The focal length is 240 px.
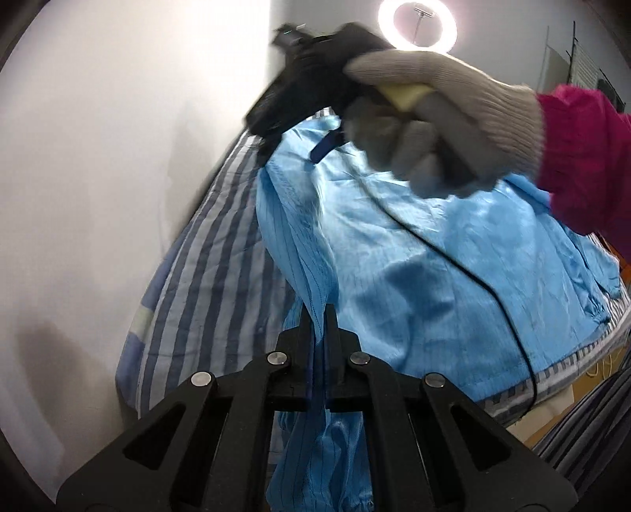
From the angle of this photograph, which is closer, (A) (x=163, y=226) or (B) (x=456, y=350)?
(B) (x=456, y=350)

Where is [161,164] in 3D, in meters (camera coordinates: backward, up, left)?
(-0.236, 0.105, 0.184)

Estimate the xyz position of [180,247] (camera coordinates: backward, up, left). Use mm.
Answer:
(-255, 6, 159)

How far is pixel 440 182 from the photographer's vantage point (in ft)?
0.328

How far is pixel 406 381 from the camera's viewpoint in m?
0.068

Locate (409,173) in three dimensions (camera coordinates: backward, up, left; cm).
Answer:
(-11.1, 3.9, -4.7)

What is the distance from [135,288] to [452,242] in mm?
360

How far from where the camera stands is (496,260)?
9.40 inches

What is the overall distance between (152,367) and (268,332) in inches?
4.40

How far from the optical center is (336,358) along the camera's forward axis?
0.264ft

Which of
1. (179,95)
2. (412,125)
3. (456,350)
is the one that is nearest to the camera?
(412,125)

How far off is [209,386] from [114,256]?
194 mm

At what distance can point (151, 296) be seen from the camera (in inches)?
8.20

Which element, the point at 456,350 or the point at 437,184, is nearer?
the point at 437,184

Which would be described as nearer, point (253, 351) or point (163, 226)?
point (253, 351)

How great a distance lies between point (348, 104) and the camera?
0.352 feet

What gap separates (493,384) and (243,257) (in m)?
0.272

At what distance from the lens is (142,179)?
0.206m

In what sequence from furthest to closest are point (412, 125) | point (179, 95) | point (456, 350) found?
point (179, 95) → point (456, 350) → point (412, 125)

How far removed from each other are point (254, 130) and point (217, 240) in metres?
0.161

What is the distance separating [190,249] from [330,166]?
9.44 inches

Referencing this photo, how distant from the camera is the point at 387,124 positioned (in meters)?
0.105

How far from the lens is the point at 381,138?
11.1 cm
